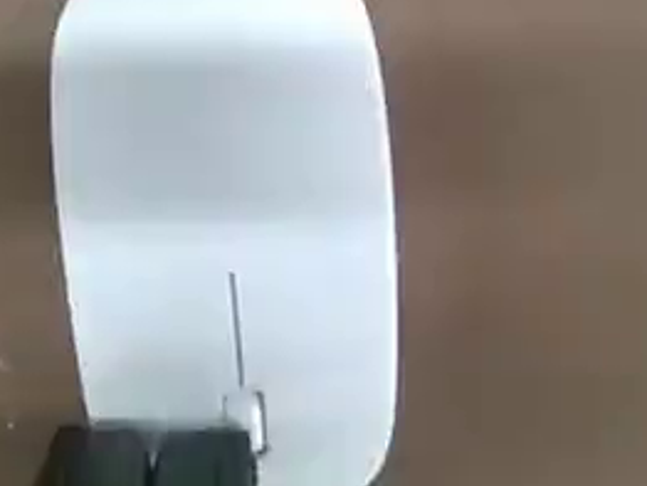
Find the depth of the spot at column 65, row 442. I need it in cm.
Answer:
13.9 cm
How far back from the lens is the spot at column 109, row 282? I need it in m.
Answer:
0.168 m
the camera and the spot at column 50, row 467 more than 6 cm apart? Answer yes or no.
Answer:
Yes
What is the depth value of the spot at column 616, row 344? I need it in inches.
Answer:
7.9 in
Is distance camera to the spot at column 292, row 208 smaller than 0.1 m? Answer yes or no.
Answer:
No
